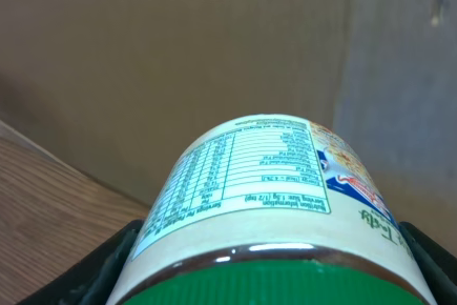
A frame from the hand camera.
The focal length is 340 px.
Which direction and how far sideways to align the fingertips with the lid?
Left by 0.003 m.
